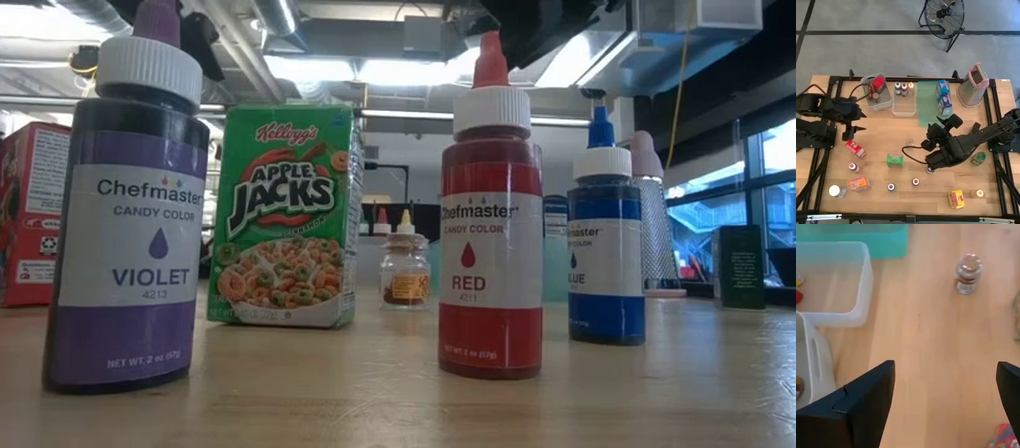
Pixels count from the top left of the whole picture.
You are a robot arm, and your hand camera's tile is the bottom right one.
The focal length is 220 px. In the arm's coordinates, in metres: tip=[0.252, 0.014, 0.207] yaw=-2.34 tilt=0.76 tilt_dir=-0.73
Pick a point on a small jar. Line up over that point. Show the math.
Small jar: at (968, 273)
Where the gripper would land: (939, 407)
Gap right in the picture: about 0.048 m
Gap up in the picture: about 0.184 m
Picture right, in the arm's axes = (cos(yaw), sin(yaw)) = (cos(-2.34), sin(-2.34)) = (-0.696, -0.718)
Picture up, in the arm's axes = (-sin(yaw), cos(yaw)) = (0.718, -0.696)
Move = gap right * picture right + gap up * picture up = 0.048 * (-0.696, -0.718) + 0.184 * (0.718, -0.696) = (0.099, -0.163) m
Target = tip + move = (0.252, 0.014) + (0.099, -0.163) = (0.351, -0.149) m
Distance to move = sqrt(0.099^2 + (-0.163)^2) = 0.191 m
Lined up already (within 0.02 m)? 0.191 >= 0.02, so no
